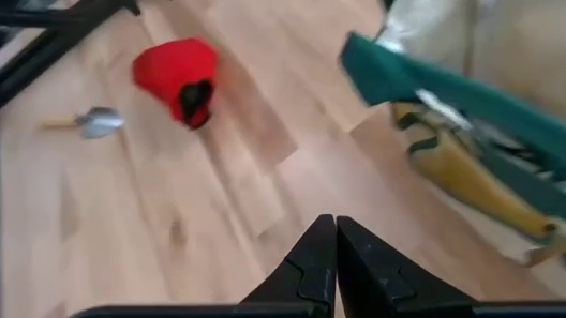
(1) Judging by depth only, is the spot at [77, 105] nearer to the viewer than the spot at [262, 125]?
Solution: no
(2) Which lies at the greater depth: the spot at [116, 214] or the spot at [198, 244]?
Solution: the spot at [116, 214]
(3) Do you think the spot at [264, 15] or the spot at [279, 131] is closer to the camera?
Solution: the spot at [279, 131]
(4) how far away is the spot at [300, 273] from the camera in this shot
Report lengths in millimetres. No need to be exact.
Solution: 67 mm
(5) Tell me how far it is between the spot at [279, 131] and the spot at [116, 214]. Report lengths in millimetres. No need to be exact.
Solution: 215 mm
